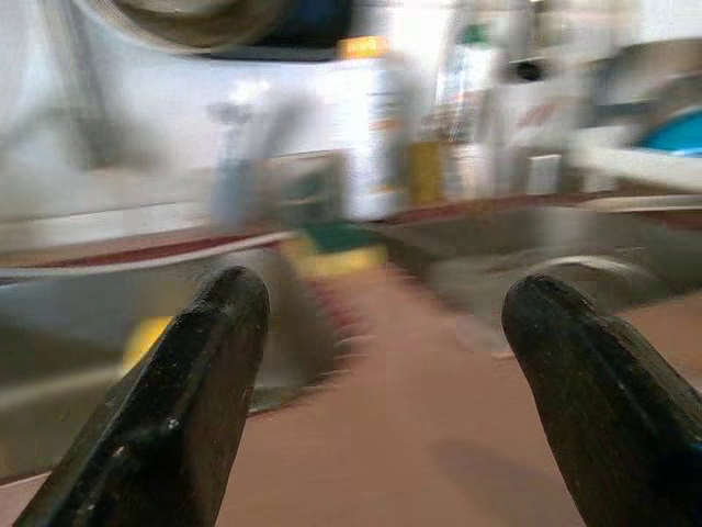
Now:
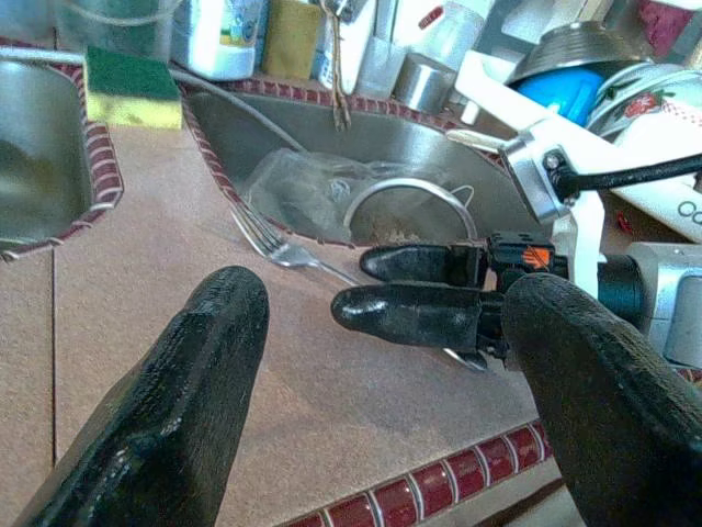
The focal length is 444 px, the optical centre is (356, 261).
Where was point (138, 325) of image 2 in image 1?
[438, 424]
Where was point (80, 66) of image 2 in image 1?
[283, 240]
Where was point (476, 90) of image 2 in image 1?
[600, 160]
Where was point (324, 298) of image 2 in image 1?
hidden
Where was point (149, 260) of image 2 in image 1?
[416, 373]
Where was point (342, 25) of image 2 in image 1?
[461, 147]
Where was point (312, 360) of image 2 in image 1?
hidden
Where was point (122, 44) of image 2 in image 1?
[313, 215]
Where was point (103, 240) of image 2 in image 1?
[376, 365]
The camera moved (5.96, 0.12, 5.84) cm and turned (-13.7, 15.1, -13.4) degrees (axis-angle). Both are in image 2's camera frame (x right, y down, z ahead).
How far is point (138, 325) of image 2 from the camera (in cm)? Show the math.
In image 1: (438, 424)
Lens distortion: small
Without the rotation = (438, 424) rotated by (13.7, -15.1, 13.4) degrees = (294, 311)
Parallax in x = 294 − 138 = 156 px
Pixels from centre = 294 − 356 = -62 px
Depth = (focal length × move right − pixels from centre × move ahead) / parallax = (444 × 5.96 − (-62) × 5.84) / 156 = (2646.24 − (-362.08)) / 156 = 3008.32 / 156 = 19.3 cm
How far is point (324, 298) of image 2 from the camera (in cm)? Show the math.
In image 1: hidden, so can't triangulate
Depth ≈ 24.1 cm
